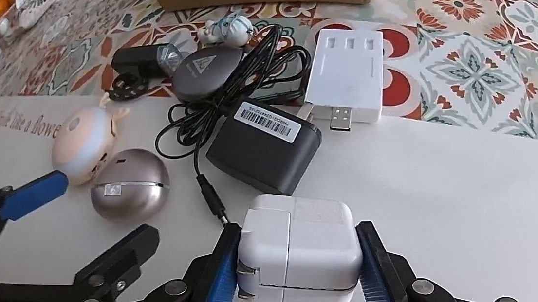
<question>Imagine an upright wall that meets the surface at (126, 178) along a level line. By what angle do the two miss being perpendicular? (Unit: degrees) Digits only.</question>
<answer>6</answer>
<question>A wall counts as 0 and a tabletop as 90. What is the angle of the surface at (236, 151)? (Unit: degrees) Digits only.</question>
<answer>79</answer>
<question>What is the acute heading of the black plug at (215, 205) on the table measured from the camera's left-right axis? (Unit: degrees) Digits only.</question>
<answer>62</answer>
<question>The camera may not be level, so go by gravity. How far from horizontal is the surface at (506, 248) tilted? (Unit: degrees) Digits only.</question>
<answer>0</answer>
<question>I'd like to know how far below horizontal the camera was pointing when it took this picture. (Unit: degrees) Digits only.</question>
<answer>58</answer>
